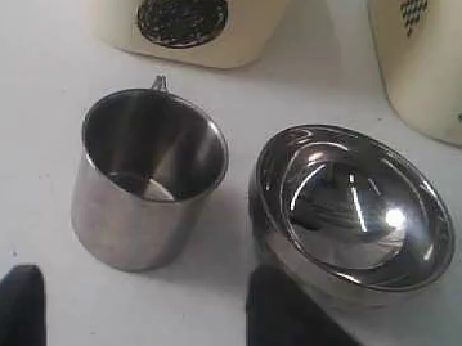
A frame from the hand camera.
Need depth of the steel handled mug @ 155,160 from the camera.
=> 40.8 centimetres
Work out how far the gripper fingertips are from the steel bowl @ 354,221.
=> 31.5 centimetres
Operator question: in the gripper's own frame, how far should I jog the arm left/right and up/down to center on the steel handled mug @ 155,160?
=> Right: 0.8 centimetres and down: 8.3 centimetres
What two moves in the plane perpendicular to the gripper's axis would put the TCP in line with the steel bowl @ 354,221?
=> Right: 13.5 centimetres and down: 11.7 centimetres
